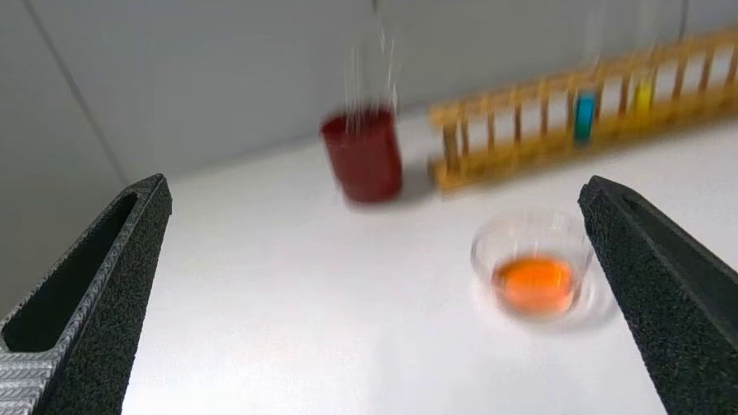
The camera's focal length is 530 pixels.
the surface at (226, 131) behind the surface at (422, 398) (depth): 368 mm
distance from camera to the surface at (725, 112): 557 mm
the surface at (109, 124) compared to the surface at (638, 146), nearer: the surface at (638, 146)
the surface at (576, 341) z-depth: 379 mm
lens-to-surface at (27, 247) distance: 802 mm
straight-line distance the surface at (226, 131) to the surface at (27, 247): 387 mm
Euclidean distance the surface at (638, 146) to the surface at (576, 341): 257 mm
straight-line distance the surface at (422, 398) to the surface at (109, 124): 575 mm
